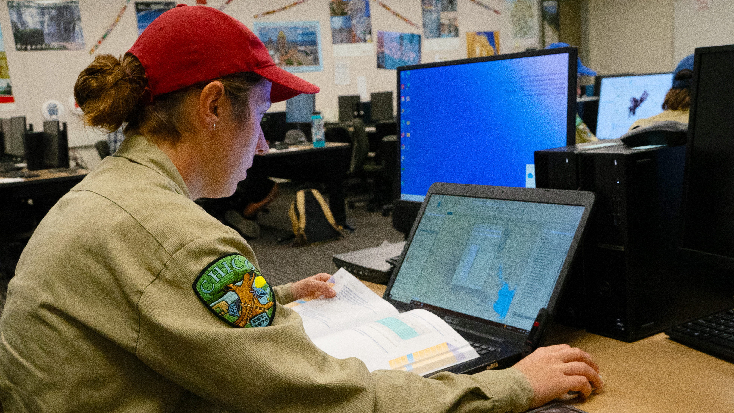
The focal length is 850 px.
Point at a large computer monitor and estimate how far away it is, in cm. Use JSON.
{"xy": [484, 117], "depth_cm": 182.3}
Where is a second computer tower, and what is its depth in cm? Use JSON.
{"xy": [637, 242], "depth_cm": 143.9}
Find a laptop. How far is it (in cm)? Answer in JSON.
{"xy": [489, 263], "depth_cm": 150.9}
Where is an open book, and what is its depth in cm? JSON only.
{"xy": [379, 330], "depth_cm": 145.2}
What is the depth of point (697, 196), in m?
1.47
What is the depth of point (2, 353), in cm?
119.3
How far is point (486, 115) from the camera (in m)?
1.82
